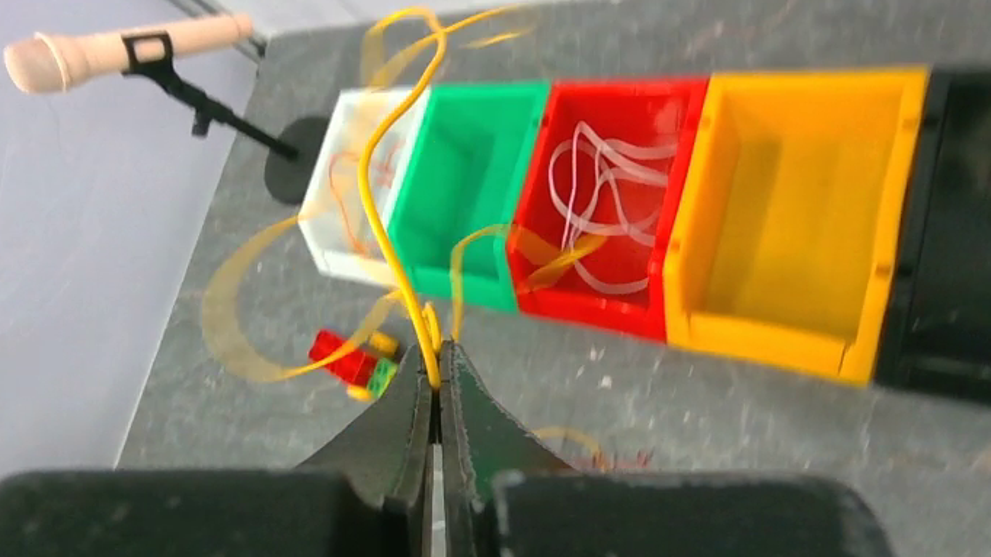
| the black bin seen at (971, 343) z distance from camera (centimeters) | 37.0 |
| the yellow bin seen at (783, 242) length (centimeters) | 18.4 |
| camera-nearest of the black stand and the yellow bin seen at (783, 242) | yellow bin |
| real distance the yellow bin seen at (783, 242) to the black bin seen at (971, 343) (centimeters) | 12.2 |
